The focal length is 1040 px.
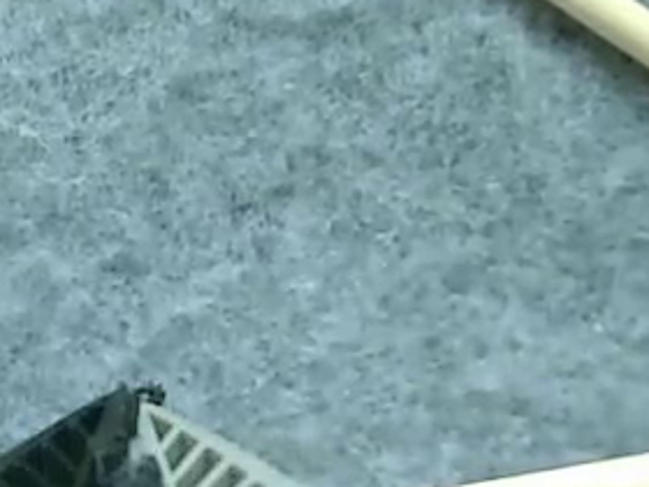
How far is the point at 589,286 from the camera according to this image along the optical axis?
13.5 cm

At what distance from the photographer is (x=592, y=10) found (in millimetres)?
136

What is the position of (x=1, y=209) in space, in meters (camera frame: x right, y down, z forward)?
(-0.042, -0.004, 0.133)

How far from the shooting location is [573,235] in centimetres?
13.6

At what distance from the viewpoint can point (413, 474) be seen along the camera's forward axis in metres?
0.131

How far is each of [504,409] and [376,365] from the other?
0.053 ft

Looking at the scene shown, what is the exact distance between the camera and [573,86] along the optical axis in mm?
138

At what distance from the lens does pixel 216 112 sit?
0.135 m

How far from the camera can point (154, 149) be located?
0.134 m

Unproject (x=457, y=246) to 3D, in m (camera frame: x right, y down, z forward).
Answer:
(0.016, 0.000, 0.135)

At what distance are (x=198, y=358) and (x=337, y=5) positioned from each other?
0.049 metres

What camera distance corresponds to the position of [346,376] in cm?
13.2

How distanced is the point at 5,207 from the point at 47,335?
0.058 feet

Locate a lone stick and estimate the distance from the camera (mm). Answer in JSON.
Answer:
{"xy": [629, 471], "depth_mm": 129}

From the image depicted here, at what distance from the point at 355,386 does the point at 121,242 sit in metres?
0.035
